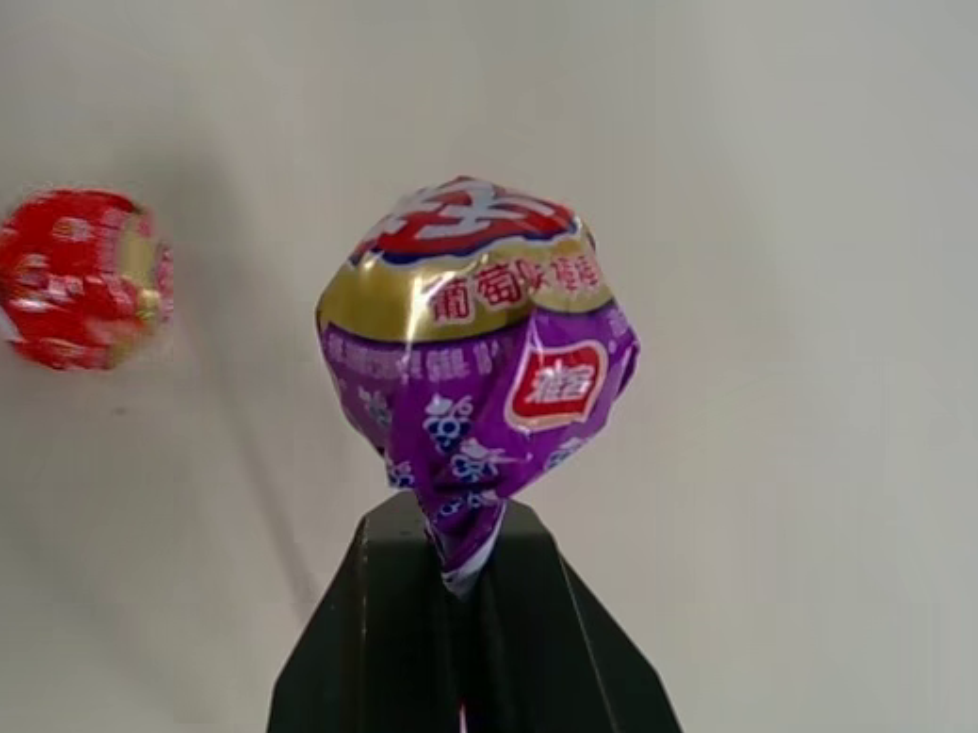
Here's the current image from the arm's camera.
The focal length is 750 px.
[request] How wide should I open the fingers to get around the purple lollipop at (477, 360)?
[reply] 0.028 metres
